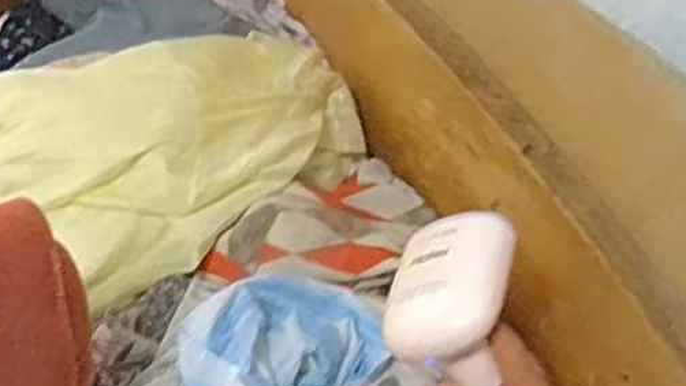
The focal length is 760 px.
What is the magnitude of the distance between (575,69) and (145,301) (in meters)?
0.523

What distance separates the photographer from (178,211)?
32.81 inches

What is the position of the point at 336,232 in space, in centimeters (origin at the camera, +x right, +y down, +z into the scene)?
(-0.8, 4.6, 87.8)

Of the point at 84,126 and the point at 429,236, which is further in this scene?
the point at 84,126

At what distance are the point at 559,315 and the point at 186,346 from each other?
41.6 cm

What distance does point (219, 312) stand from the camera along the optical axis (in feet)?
2.565

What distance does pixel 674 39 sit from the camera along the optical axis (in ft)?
2.151

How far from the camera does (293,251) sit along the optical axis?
2.798 feet

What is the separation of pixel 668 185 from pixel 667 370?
0.663ft

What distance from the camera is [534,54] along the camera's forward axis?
873mm

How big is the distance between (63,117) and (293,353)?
35.5cm

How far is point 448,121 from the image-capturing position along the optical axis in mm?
923

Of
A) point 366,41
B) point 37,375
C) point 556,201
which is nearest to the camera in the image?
point 37,375

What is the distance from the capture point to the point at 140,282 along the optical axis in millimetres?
798

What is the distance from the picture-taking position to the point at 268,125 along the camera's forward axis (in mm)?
934

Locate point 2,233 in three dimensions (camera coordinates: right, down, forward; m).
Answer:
(-0.229, 0.027, 0.500)

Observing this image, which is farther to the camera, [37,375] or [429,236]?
[429,236]

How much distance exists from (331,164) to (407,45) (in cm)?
17.6

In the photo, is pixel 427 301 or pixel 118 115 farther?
pixel 118 115

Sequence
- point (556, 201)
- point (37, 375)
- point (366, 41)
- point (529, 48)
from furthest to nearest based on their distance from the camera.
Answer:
point (366, 41) → point (529, 48) → point (556, 201) → point (37, 375)

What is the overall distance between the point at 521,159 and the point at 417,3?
0.273 metres

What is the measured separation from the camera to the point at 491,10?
35.17 inches

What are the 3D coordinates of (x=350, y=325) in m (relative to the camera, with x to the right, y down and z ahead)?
(0.007, 0.139, 0.796)
